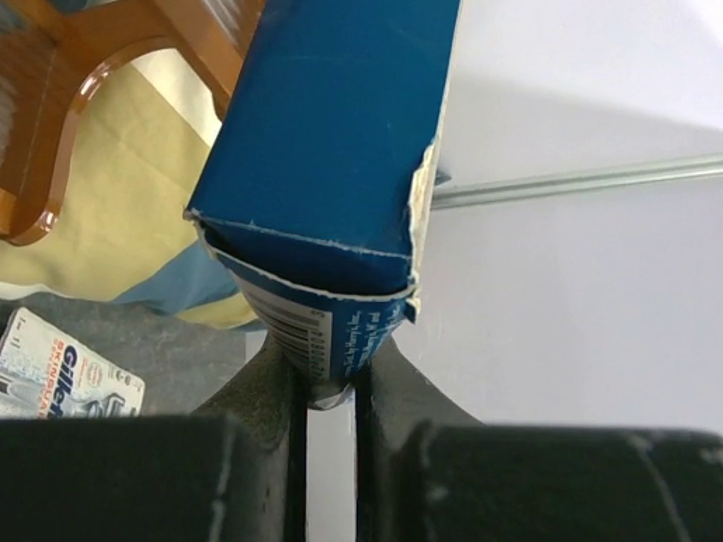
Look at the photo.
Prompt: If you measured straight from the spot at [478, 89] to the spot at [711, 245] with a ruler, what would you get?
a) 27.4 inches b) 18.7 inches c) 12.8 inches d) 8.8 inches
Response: b) 18.7 inches

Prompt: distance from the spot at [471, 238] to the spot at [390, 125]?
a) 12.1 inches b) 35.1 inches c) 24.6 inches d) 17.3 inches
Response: b) 35.1 inches

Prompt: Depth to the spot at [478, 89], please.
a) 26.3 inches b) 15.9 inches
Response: a) 26.3 inches

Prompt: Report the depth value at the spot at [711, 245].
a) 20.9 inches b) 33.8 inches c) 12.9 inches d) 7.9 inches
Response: b) 33.8 inches

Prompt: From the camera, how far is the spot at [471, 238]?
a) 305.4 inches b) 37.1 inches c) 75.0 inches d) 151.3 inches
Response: b) 37.1 inches

